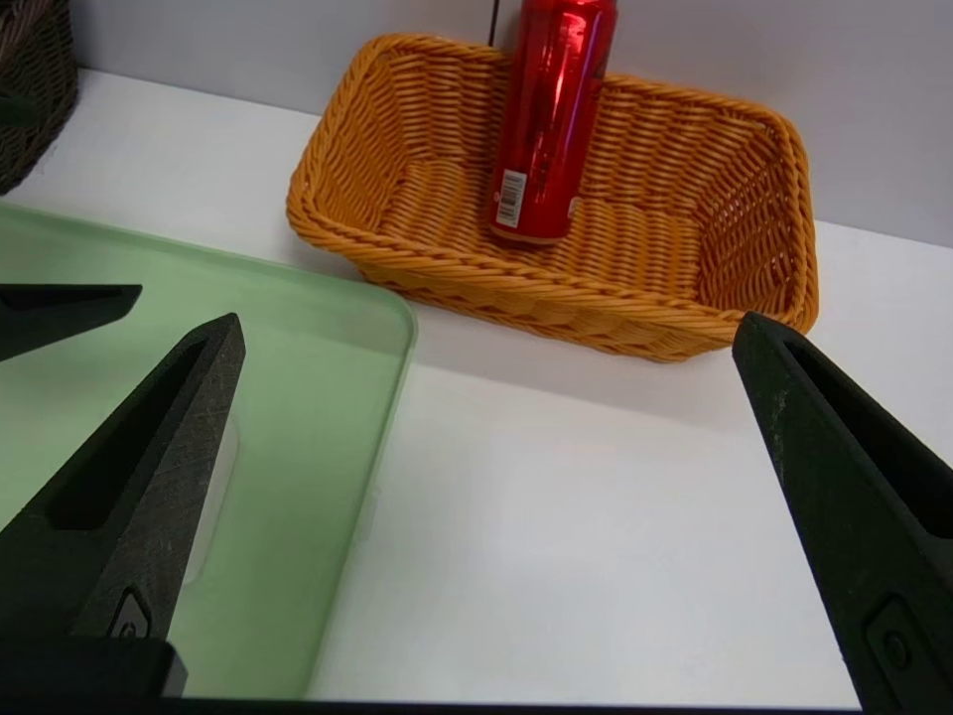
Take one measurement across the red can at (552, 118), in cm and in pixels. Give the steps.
True size: about 5.4 cm
Edges: (505, 110), (591, 126)
Apparent size = sqrt((591 - 505)^2 + (126 - 110)^2) = 87 px
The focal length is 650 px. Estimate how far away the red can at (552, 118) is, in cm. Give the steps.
Depth = focal length * true size / apparent size = 650 * 5.4 / 87 = 40.3 cm
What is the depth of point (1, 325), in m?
0.200
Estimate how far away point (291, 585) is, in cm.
33.2
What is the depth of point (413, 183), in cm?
48.0
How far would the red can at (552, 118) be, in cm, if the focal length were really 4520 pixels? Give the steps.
Depth = focal length * true size / apparent size = 4520 * 5.4 / 87 = 280.6 cm
